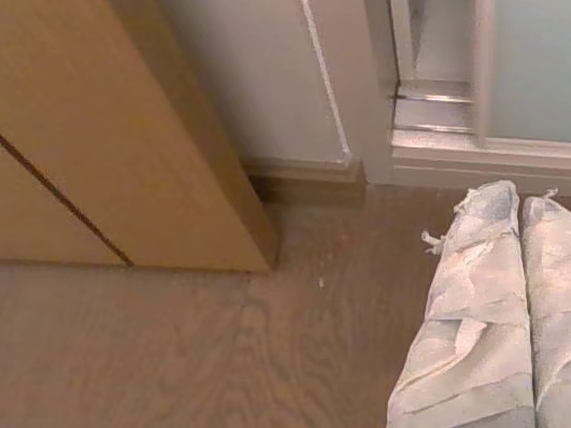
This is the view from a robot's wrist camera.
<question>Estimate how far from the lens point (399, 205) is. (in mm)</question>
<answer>about 797 millimeters</answer>
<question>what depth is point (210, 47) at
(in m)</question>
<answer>about 0.63 meters</answer>
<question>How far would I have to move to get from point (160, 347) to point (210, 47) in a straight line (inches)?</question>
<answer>about 13 inches</answer>
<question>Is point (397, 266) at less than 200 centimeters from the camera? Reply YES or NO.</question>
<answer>YES</answer>
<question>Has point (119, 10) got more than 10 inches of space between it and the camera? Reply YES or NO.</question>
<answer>YES</answer>
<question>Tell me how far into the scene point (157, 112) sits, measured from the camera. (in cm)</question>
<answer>about 52 centimeters</answer>
